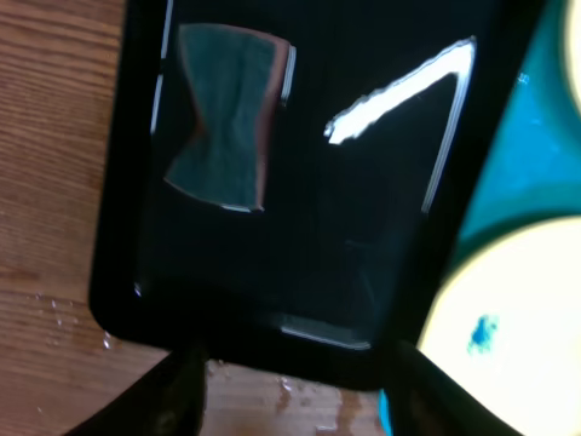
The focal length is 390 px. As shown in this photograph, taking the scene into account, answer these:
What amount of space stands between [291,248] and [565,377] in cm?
21.1

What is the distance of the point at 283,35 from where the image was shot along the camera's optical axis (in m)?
0.21

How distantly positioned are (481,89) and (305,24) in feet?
0.34

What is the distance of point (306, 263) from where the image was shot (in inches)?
9.79

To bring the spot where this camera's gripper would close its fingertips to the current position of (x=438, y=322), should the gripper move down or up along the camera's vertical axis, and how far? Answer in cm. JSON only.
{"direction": "down", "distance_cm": 3.5}

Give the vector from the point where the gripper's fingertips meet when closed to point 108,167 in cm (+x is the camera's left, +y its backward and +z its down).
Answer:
(9.2, -10.3, -5.9)

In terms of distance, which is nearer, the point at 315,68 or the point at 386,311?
the point at 315,68

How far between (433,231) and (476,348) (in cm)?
9.3

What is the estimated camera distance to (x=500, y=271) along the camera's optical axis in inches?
9.66

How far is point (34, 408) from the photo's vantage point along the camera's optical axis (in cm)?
28.9

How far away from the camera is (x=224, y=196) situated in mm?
214

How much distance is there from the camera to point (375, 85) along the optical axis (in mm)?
219

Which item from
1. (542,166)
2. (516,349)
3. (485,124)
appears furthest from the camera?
(516,349)

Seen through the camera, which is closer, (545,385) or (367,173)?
(367,173)

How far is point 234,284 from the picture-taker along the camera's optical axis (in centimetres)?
25.4

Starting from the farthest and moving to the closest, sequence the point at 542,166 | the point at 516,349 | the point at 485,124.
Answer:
the point at 516,349
the point at 542,166
the point at 485,124

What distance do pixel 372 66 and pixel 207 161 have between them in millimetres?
104

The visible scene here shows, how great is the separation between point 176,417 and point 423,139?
199 mm

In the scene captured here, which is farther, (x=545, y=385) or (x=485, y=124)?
(x=545, y=385)

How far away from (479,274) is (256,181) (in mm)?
153

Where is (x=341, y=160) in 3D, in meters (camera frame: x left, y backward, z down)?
(-0.030, -0.231, -0.034)

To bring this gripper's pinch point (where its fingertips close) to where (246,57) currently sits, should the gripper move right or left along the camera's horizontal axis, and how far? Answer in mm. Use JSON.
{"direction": "left", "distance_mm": 23}

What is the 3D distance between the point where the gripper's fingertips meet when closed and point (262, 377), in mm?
197

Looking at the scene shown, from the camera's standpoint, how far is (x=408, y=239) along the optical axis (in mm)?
242

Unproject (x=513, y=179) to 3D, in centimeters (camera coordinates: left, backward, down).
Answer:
(-13.5, -23.3, -2.3)

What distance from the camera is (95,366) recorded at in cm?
27.7

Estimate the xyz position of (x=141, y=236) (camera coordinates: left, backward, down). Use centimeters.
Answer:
(9.3, -24.7, 1.2)
